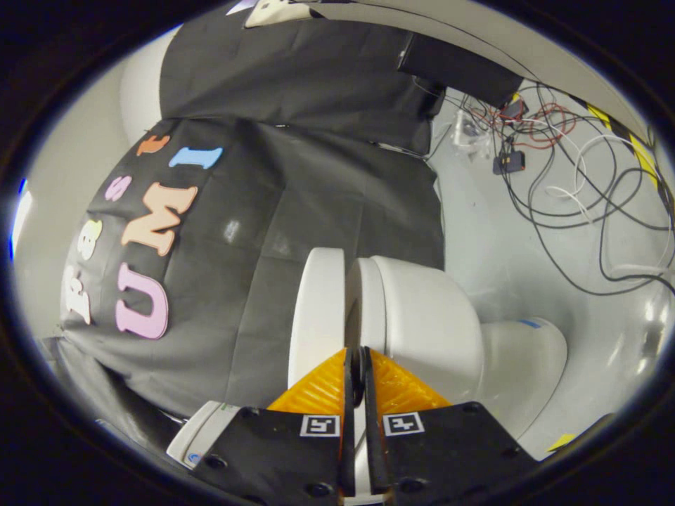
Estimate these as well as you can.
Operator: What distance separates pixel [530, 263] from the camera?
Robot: approximately 36.0 cm
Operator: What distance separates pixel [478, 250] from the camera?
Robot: approximately 57.7 cm
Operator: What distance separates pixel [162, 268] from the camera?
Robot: approximately 66.3 cm
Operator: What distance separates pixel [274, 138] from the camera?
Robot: approximately 97.8 cm
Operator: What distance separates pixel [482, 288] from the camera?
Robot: approximately 52.8 cm
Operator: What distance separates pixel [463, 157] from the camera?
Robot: approximately 69.2 cm
